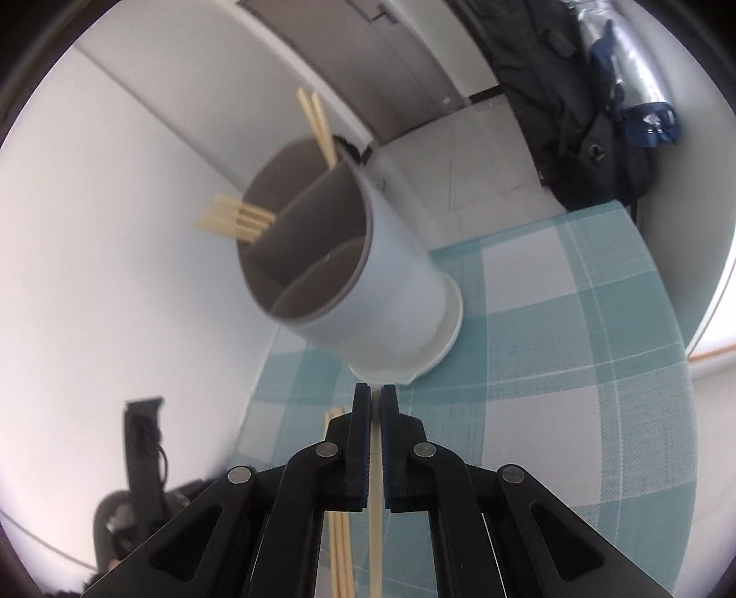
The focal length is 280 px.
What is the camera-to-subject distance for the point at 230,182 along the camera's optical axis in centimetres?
106.7

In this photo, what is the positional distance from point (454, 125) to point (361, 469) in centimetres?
208.5

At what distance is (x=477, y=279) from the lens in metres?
0.232

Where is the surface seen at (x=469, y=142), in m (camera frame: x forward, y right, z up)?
(1.294, 0.518, 0.980)

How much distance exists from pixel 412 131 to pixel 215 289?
197.5cm

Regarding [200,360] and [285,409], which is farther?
[200,360]

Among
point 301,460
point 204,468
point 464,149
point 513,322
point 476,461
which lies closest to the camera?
point 301,460

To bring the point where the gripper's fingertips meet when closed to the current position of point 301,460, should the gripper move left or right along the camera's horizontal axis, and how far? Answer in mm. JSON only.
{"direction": "left", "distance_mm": 22}

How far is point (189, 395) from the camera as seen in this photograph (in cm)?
83.0

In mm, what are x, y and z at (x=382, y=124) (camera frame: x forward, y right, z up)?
(1995, 58, 1652)

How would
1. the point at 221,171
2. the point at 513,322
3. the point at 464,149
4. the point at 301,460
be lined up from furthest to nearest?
the point at 464,149, the point at 221,171, the point at 513,322, the point at 301,460

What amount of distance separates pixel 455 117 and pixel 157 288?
2.149 meters

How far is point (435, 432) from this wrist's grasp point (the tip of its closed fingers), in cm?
7.6

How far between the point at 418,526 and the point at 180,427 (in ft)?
3.239

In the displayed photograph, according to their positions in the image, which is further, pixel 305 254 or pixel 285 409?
pixel 285 409

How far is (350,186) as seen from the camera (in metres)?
0.165

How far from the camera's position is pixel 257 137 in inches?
48.27

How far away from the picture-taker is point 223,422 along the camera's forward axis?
91.4 cm

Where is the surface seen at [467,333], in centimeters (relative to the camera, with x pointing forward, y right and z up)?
(21.0, 7.0, -1.1)

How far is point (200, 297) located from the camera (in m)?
0.926

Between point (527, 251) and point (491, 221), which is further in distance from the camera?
point (491, 221)

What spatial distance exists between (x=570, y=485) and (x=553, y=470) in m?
0.015

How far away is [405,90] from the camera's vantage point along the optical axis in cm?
168.4

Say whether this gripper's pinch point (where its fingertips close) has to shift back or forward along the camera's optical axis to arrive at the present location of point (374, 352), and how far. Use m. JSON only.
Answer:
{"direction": "forward", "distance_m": 0.056}

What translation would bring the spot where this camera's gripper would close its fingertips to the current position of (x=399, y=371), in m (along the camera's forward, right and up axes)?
(0.073, 0.016, -0.001)

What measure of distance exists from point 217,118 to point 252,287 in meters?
1.497

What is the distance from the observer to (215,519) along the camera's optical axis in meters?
0.049
